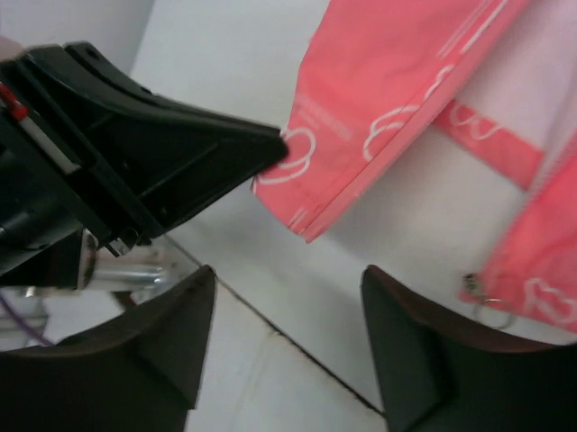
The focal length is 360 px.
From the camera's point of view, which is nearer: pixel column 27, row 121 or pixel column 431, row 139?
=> Pixel column 27, row 121
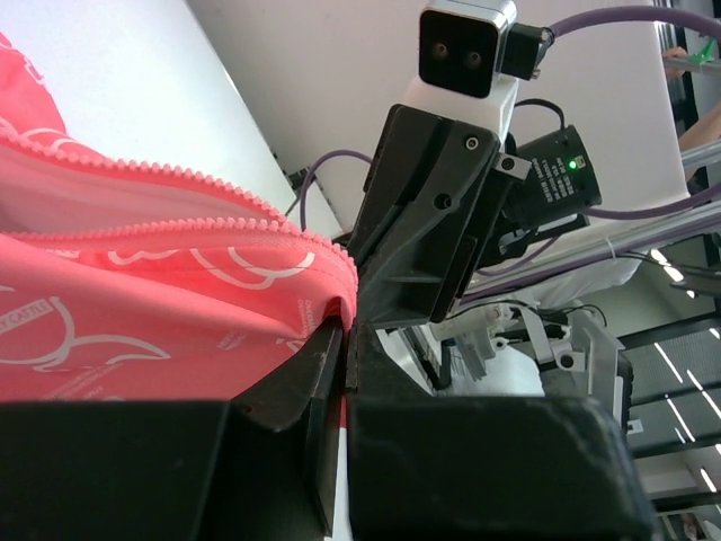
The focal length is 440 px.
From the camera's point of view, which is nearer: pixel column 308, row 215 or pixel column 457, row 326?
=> Pixel column 308, row 215
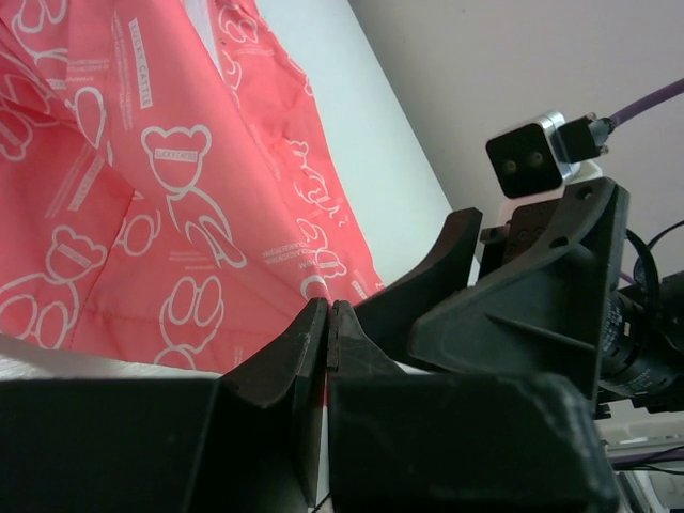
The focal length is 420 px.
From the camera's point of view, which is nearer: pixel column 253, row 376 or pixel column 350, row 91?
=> Pixel column 253, row 376
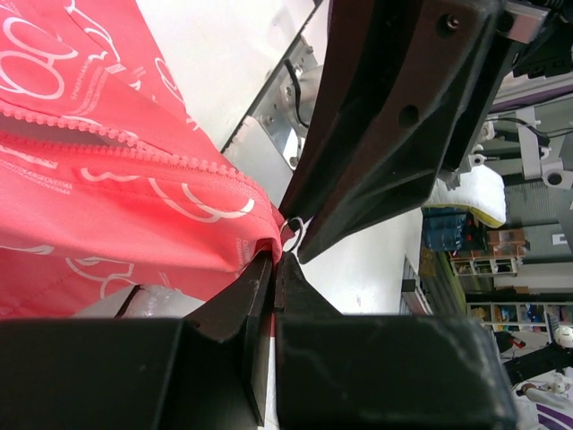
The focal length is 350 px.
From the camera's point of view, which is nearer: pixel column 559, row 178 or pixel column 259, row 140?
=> Pixel column 259, row 140
